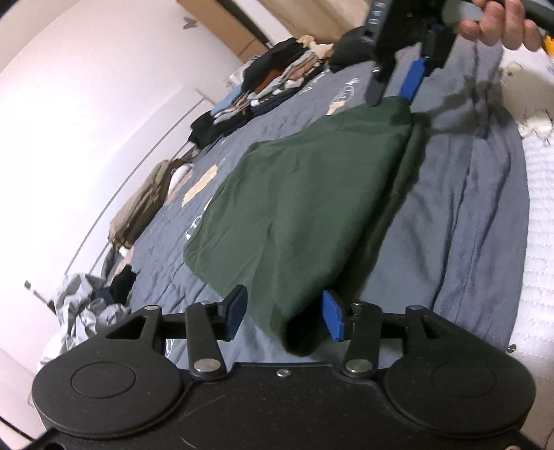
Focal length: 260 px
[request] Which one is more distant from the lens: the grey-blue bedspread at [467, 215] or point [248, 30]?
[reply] point [248, 30]
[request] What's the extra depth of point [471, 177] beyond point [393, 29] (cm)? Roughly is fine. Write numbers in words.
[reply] three centimetres
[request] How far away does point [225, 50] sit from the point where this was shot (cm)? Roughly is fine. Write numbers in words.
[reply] one hundred eighty-seven centimetres
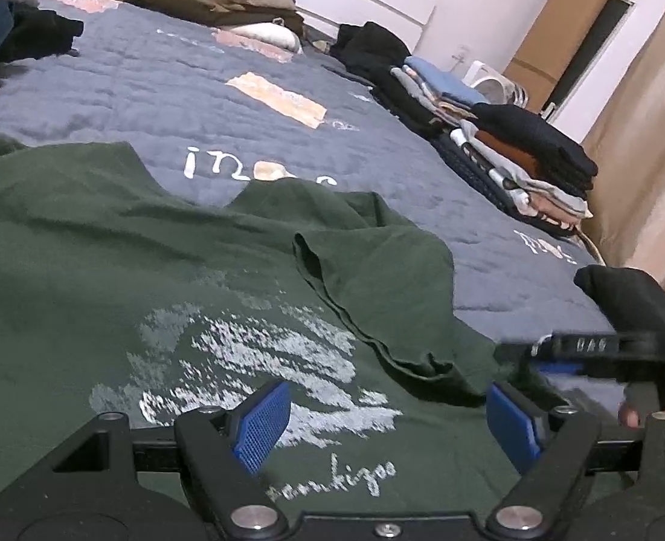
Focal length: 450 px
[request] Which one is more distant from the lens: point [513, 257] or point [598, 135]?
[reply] point [598, 135]
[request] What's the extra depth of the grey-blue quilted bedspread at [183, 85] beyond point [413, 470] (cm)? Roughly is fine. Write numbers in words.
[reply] forty-one centimetres
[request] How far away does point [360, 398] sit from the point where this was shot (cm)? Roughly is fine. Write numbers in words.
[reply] twenty-six centimetres
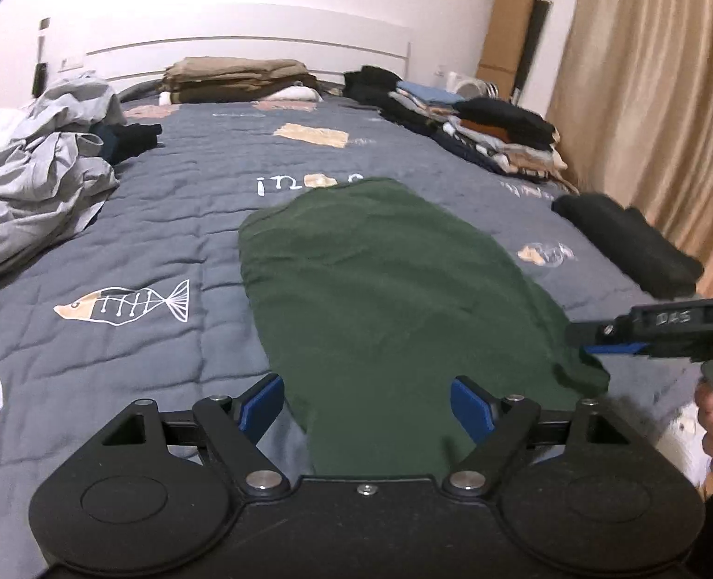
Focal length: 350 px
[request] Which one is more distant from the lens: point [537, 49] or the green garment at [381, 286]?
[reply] point [537, 49]
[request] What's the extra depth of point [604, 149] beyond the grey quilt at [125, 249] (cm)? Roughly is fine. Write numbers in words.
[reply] eighty-nine centimetres
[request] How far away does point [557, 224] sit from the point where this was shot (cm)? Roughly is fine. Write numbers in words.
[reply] sixty centimetres
